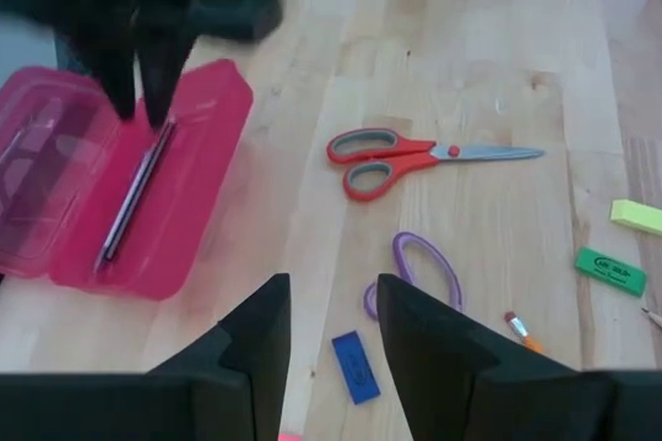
### Sweeping sideways from the photo's centre, which direction gets you to the edge without ever passing the pink case located at (x=11, y=213), right or left?
1) right 2) left
1

### If this photo were printed and then turned round through a full circle, which side would the pink case located at (x=11, y=213) be on, left or right?
1) right 2) left
2

